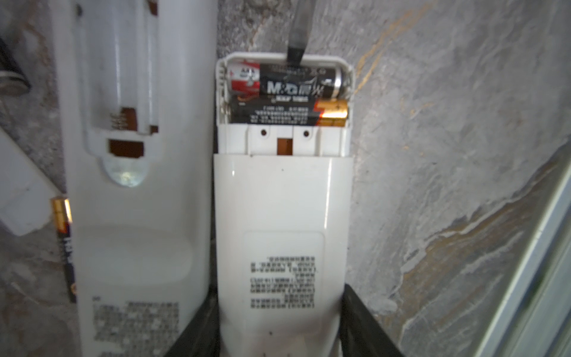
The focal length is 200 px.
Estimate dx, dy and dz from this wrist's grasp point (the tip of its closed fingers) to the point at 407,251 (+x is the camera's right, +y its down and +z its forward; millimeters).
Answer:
(63, -20, 3)

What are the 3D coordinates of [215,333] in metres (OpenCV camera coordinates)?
(-0.026, 0.056, 0.080)

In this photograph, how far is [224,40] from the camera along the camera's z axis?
0.080m

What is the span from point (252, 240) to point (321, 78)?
6.0cm

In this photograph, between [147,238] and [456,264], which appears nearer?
[147,238]

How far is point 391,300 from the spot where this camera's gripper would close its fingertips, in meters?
0.058

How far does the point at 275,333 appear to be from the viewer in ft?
0.258

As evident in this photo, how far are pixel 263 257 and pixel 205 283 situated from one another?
0.028 meters

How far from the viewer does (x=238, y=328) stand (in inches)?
3.10

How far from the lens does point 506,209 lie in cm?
9.6

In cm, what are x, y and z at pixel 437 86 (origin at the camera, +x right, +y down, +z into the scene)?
(6.8, -3.9, 8.6)

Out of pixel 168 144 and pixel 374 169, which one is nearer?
pixel 168 144

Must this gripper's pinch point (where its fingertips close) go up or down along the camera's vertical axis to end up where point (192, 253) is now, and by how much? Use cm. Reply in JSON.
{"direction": "up", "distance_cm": 2.7}

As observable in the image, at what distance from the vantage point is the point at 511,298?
105mm

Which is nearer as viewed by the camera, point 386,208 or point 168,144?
point 168,144

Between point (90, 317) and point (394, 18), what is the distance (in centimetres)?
16.4

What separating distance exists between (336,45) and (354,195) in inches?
2.34

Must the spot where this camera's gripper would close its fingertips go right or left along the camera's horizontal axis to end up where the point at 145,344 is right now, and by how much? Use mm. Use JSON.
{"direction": "left", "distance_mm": 53}

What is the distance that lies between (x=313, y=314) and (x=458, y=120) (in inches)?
3.94

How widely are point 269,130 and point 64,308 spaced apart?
12.6 centimetres

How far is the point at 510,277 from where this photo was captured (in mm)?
103

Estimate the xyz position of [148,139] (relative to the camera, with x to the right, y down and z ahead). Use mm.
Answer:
(-44, -14, 67)

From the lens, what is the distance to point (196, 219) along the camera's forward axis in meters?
0.074

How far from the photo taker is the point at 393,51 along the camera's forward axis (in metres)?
0.083

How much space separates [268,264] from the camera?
0.075m
